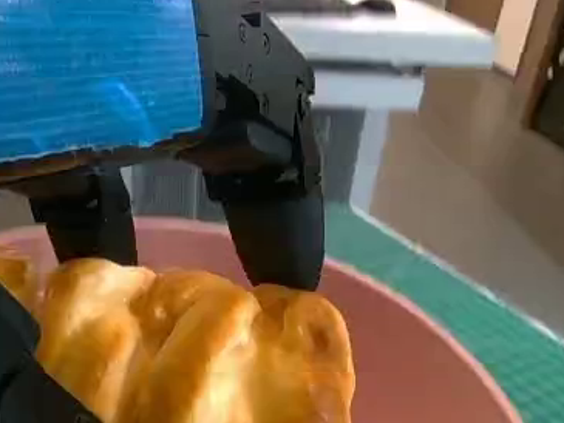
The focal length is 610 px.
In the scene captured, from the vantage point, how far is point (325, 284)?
0.789 feet

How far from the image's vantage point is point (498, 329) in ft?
1.199

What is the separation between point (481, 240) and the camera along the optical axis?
2.259 m

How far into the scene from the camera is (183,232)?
0.244 metres

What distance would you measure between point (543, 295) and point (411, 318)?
190.5 cm

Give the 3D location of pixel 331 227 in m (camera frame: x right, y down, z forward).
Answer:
(0.036, 0.013, 0.467)

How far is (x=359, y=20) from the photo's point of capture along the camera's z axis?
111.5 cm

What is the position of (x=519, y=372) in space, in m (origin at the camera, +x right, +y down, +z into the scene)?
(0.123, 0.085, 0.331)

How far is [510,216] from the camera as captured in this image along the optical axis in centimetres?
245.3

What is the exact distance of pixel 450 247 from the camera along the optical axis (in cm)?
217.7

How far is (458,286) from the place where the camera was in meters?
0.408

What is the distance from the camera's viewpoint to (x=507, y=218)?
2.436 metres

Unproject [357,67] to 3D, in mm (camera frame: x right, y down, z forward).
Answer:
(128, -251, 1087)
